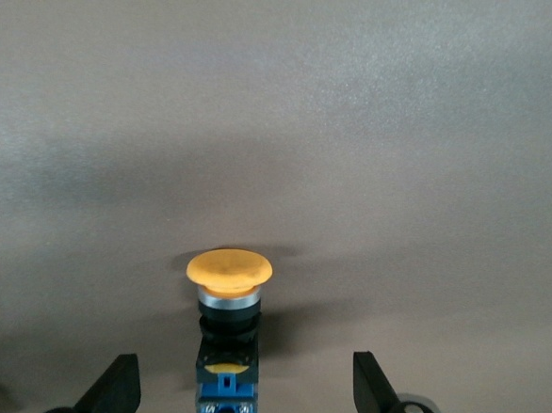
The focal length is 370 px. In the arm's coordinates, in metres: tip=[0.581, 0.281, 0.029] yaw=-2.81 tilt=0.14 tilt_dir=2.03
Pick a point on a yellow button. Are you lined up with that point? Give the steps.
Yellow button: pixel (232, 268)
Where the gripper would land: (246, 358)
Offset right in the picture: about -0.006 m
Offset up in the picture: about 0.039 m
Picture right, in the arm's axes = (cos(yaw), sin(yaw)) = (cos(-2.81), sin(-2.81)) = (-0.946, -0.326)
Picture up, in the arm's axes = (-sin(yaw), cos(yaw)) = (0.326, -0.946)
Move = offset right * picture right + offset up * picture up = -0.006 * (-0.946, -0.326) + 0.039 * (0.326, -0.946) = (0.018, -0.035) m
Goal = tip + move = (0.581, 0.281) + (0.018, -0.035) = (0.599, 0.246) m
Distance to move = sqrt(0.018^2 + (-0.035)^2) = 0.039 m
Lined up (within 0.02 m)? 0.039 >= 0.02, so no
